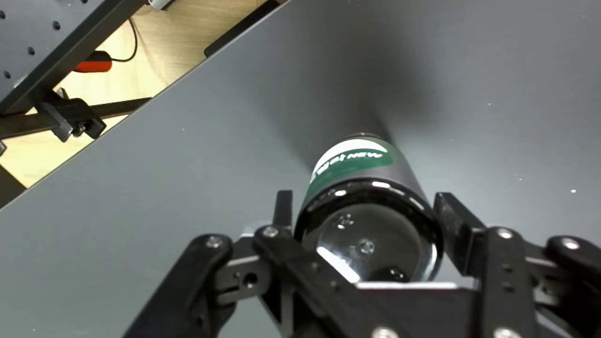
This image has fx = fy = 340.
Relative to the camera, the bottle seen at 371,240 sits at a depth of 141mm.
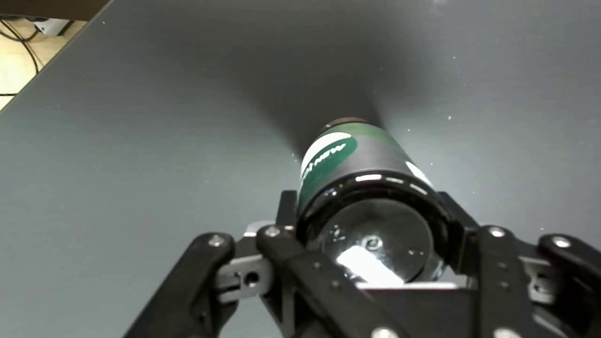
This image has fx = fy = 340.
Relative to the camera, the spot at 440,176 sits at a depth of 252mm.
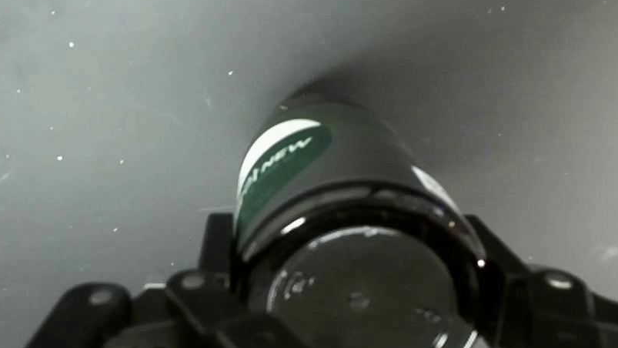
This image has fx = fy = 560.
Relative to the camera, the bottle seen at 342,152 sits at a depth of 165mm.
